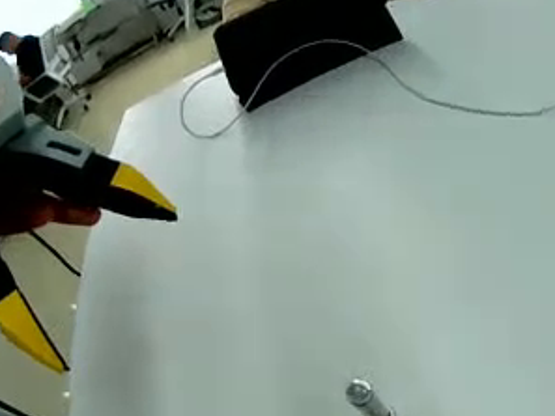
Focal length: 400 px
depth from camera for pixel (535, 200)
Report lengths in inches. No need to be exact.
Estimated at 9 in.

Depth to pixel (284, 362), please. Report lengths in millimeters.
Looks like 234 mm.

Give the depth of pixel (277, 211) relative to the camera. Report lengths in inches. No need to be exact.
Its depth is about 13 in.

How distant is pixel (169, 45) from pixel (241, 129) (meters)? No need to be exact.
That's roughly 3.78 m.

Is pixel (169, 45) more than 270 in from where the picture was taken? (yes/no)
No.

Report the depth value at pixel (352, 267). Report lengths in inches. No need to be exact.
That's 10 in.

